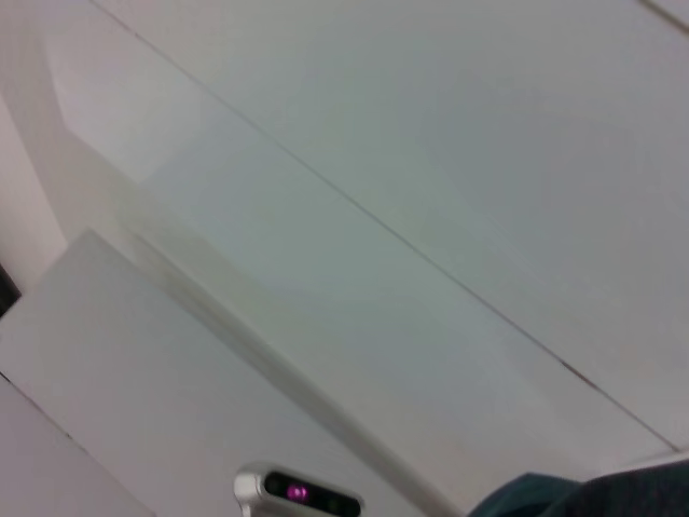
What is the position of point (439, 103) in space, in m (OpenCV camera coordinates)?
(0.067, -0.110, 0.463)

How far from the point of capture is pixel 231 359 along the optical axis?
4.210 feet

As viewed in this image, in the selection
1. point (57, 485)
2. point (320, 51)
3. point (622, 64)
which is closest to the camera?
point (622, 64)

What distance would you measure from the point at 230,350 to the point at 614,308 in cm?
88.8

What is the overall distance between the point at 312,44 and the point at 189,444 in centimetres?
94.3

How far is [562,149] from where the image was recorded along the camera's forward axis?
1.404ft

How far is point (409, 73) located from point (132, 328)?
1009mm

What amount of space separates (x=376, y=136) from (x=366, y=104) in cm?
3.4

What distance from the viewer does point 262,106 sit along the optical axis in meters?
0.610

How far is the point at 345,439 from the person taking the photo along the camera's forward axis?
124.2 centimetres

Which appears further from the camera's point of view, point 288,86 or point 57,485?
point 57,485

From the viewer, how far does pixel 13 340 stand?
1316 millimetres

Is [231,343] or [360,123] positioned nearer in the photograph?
[360,123]

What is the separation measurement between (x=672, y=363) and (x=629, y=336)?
3.9 centimetres

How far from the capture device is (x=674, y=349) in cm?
51.8

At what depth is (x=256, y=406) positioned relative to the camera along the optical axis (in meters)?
1.261

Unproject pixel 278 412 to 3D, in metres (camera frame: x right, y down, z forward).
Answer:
(-0.126, 0.296, 1.256)

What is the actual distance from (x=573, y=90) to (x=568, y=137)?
0.037 metres

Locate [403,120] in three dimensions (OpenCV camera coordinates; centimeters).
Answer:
(4.5, -10.6, 50.1)

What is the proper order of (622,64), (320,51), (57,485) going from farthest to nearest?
1. (57,485)
2. (320,51)
3. (622,64)

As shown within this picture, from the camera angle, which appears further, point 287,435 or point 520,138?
point 287,435

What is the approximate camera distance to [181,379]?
128.0 cm

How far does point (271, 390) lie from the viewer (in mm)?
1266
